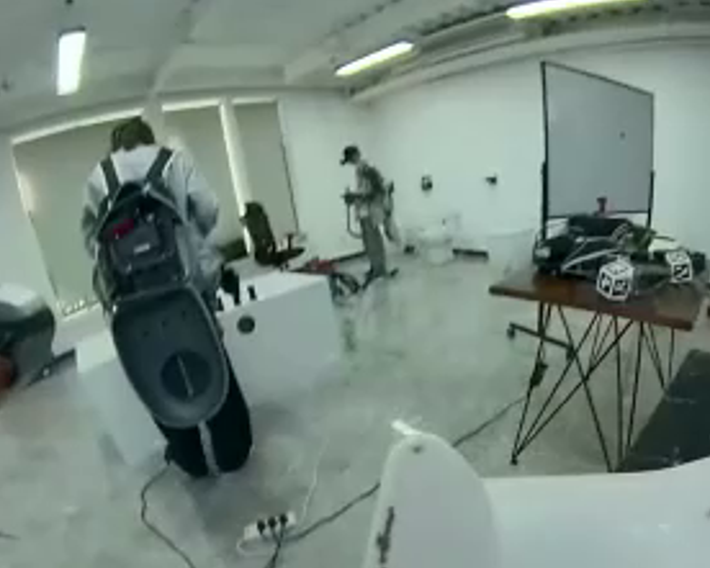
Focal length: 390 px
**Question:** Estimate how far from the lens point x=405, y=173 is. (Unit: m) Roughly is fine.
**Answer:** 5.91 meters

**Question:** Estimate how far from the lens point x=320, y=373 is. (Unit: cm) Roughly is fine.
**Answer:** 265 centimeters

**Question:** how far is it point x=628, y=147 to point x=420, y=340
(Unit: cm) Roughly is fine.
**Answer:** 213 centimeters

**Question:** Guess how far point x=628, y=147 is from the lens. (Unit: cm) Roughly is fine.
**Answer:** 251 centimeters

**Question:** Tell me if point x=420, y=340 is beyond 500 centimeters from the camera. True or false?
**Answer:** false

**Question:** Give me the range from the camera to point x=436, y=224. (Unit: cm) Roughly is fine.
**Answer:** 570 centimeters

